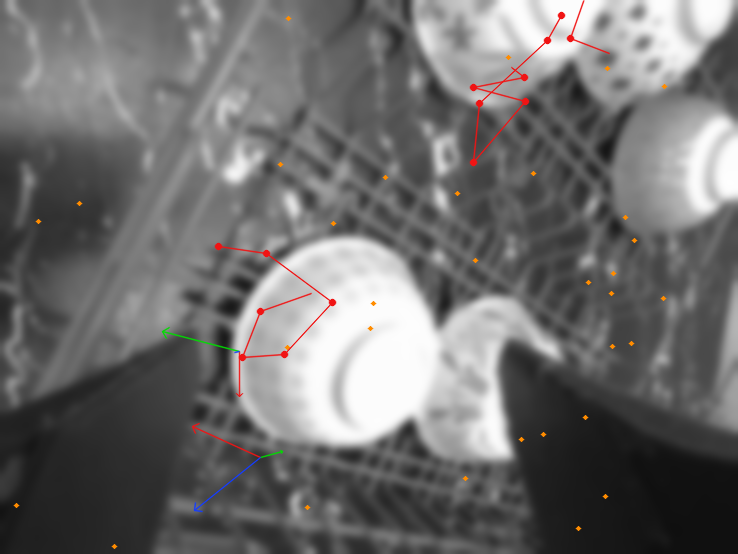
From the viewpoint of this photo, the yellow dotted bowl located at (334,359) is 0.229 m away.
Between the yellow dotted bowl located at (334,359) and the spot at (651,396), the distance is 0.431 m.
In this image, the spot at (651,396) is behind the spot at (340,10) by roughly 0.260 m.
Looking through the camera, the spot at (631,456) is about 0.077 m away.
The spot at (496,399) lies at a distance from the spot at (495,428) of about 0.020 m.
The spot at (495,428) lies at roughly 0.312 m from the camera.
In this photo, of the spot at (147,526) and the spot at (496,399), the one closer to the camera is the spot at (147,526).
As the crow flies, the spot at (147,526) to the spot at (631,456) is 0.100 m.
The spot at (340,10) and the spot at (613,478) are 0.254 m apart.
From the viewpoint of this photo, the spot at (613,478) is 0.083 m away.
